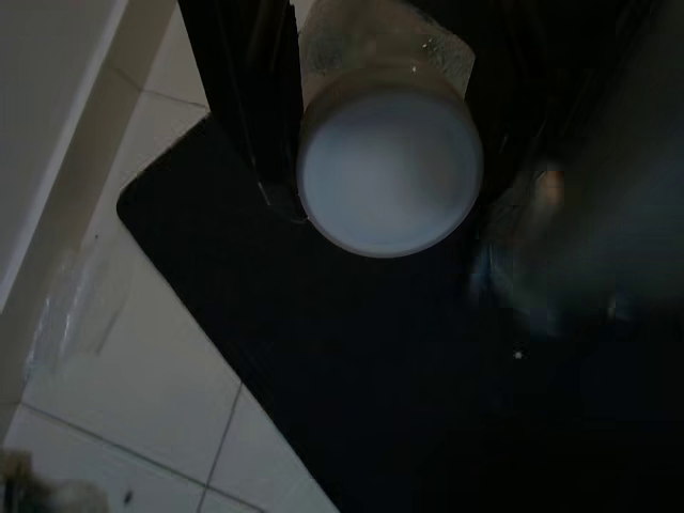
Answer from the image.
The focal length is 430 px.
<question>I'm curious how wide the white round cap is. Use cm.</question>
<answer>3 cm</answer>
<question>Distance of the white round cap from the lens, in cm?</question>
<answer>8 cm</answer>
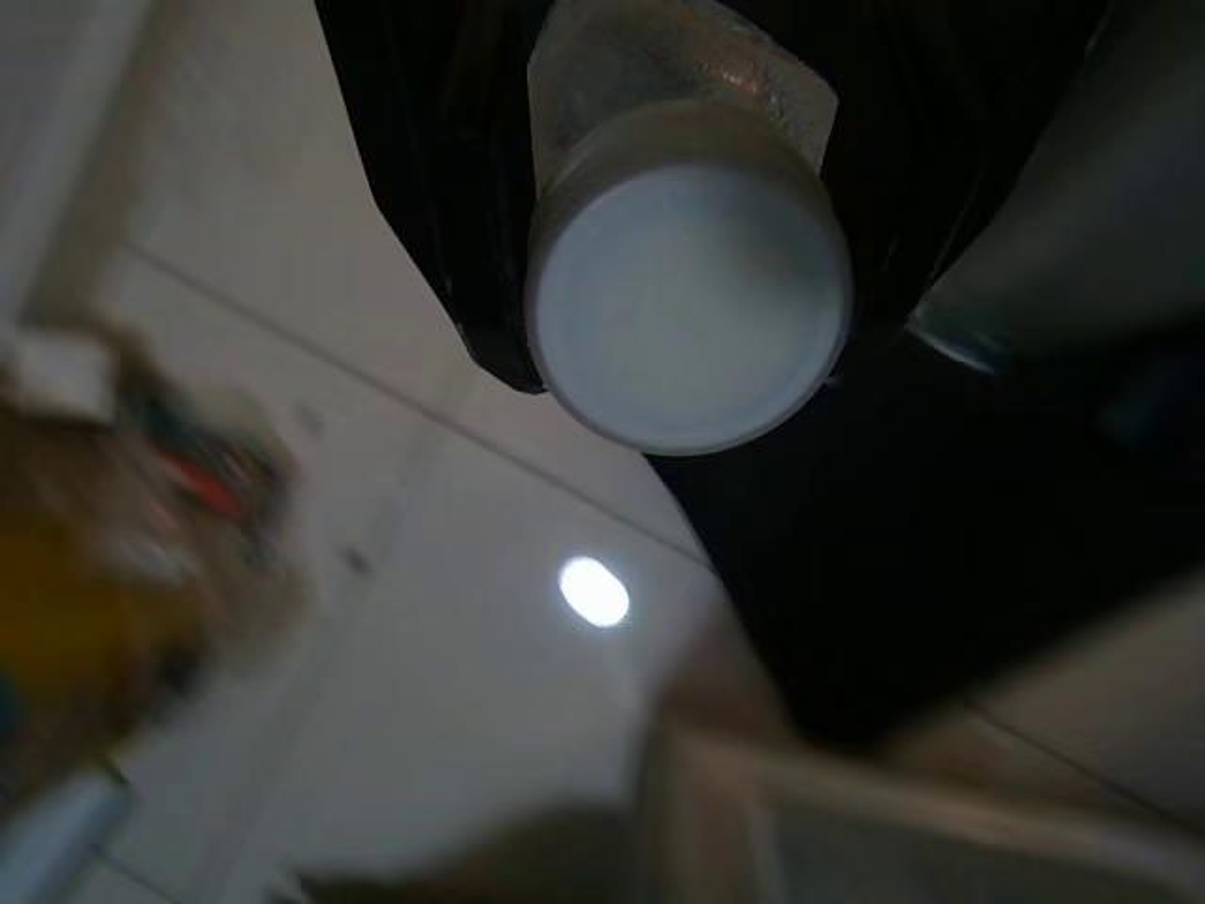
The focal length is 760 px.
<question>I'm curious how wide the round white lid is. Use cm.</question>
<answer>3 cm</answer>
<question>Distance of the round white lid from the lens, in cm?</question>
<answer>8 cm</answer>
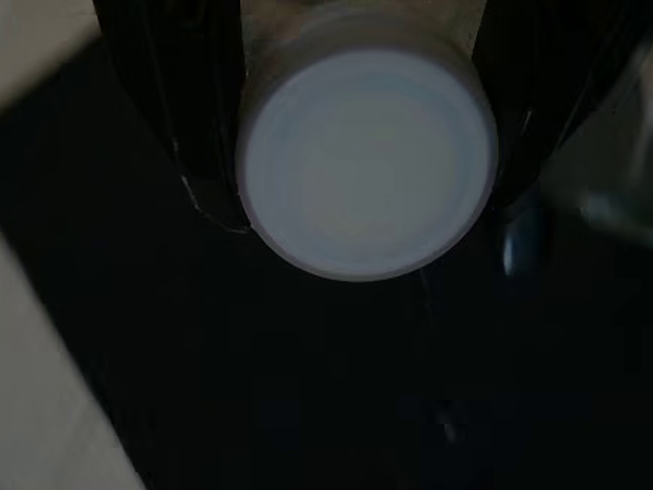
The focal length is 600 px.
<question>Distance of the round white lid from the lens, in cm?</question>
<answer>8 cm</answer>
